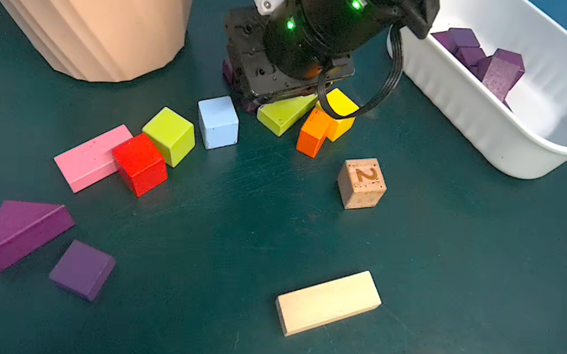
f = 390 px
the spot at [45, 126] observed depth (centimetres): 34
estimated depth of the spot at [155, 124] (centimetres): 32
closer: the spot at [515, 269] or the spot at [51, 302]: spot at [51, 302]
